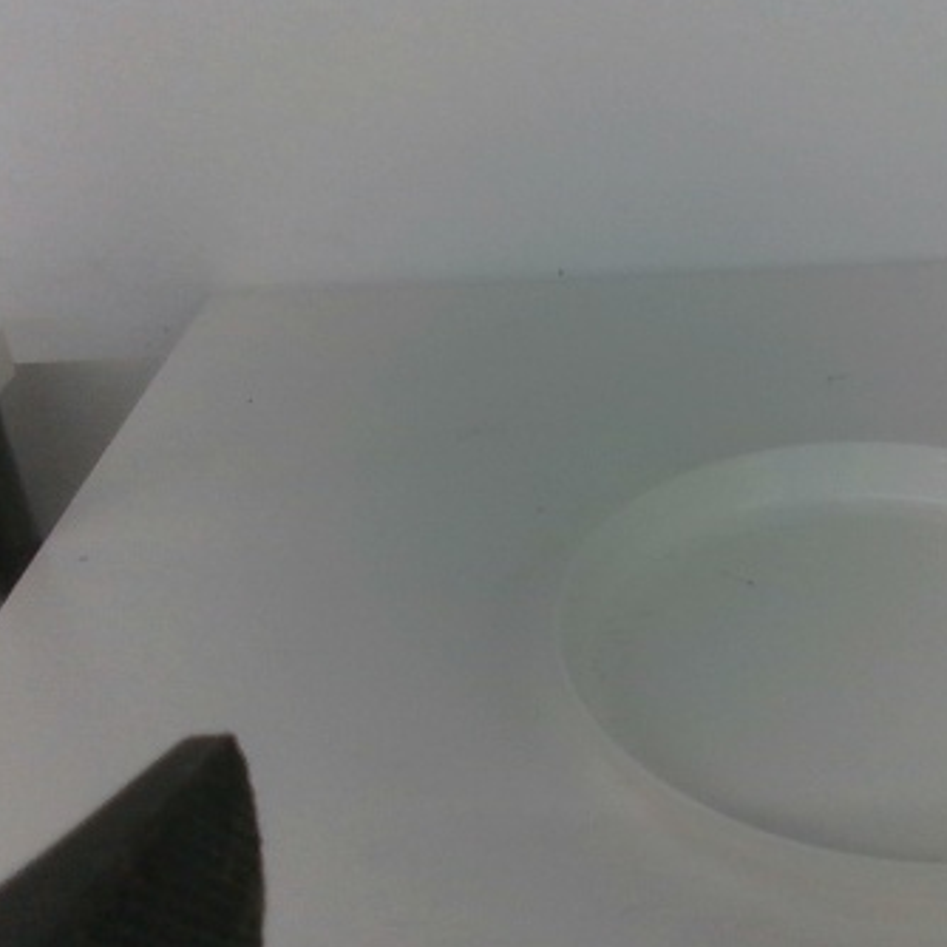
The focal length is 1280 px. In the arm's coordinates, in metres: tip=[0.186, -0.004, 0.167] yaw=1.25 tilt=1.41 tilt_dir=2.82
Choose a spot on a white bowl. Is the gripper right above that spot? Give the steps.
White bowl: pixel (900, 639)
Spot straight below the gripper: below the image
Gap right in the image ≈ 0.084 m
Gap up in the image ≈ 0.217 m
Image right, in the arm's axes = (cos(yaw), sin(yaw)) = (cos(1.25), sin(1.25)) = (0.315, 0.949)
Image up, in the arm's axes = (-sin(yaw), cos(yaw)) = (-0.949, 0.315)
Move = gap right × image right + gap up × image up = 0.084 × (0.315, 0.949) + 0.217 × (-0.949, 0.315) = (-0.179, 0.148) m
New position = tip + move = (0.186, -0.004) + (-0.179, 0.148) = (0.007, 0.144) m
Length of the move = √((-0.179)² + 0.148²) = 0.232 m
Lined up (within 0.02 m)? 0.232 ≥ 0.02, so no
